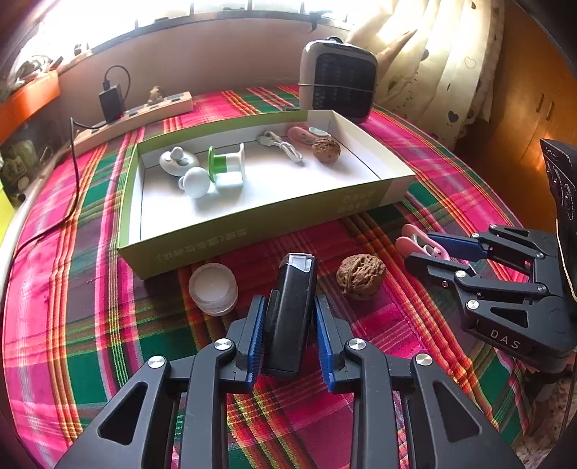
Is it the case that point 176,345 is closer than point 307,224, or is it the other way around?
point 176,345

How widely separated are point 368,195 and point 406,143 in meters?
0.230

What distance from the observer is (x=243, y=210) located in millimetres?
121

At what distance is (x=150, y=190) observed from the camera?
177 mm

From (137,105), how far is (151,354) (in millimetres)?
563

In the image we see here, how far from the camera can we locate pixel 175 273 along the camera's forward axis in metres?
0.134

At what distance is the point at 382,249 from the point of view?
0.161 m

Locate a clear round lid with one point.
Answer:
(214,288)

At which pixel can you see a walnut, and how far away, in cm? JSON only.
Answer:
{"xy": [326, 150], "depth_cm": 20.8}

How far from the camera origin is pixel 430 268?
129mm

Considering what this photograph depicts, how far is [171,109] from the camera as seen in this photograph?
294 millimetres

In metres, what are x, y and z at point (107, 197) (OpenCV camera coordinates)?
(-0.191, -0.050, 0.174)

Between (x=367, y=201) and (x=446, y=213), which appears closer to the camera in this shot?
(x=367, y=201)

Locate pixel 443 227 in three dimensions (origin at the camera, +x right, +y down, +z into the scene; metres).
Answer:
(0.157, -0.018, 0.186)

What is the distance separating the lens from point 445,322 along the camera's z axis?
127mm

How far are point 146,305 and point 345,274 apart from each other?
12.6 centimetres

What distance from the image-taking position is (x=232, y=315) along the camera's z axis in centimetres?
12.2

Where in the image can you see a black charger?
[111, 103]

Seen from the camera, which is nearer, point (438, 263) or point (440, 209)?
point (438, 263)

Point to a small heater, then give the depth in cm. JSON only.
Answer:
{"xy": [339, 85], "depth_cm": 24.6}
